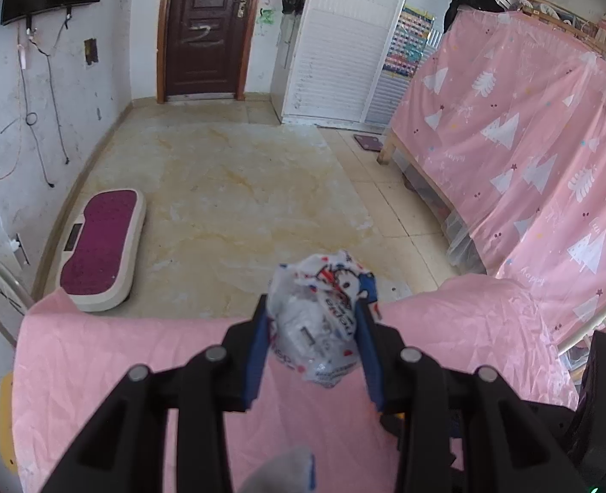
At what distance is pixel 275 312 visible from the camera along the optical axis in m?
0.110

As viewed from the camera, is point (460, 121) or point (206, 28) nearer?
point (460, 121)

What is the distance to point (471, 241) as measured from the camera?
1182mm

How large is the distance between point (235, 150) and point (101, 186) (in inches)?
36.83

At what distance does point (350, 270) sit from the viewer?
0.118m

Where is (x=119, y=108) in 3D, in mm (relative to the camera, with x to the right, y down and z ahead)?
(-1610, -1180, 1635)

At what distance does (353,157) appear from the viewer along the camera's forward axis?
1.896 m

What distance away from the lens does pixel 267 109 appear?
86.80 inches

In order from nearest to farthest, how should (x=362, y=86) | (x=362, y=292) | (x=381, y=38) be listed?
(x=362, y=292) < (x=381, y=38) < (x=362, y=86)

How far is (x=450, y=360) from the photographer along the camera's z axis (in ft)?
0.616

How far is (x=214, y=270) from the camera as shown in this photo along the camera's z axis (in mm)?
1069

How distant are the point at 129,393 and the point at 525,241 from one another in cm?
136.0

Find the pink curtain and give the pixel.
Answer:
(531,153)

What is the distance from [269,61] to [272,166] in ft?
4.402

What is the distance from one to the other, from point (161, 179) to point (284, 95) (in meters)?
1.213

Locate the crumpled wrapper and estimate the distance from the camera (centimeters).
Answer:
(321,315), 10.5 centimeters

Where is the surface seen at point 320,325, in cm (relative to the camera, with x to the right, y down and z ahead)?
(0.7, 3.2, 10.4)

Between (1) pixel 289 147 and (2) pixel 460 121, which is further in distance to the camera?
(1) pixel 289 147

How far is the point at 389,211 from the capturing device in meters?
1.557
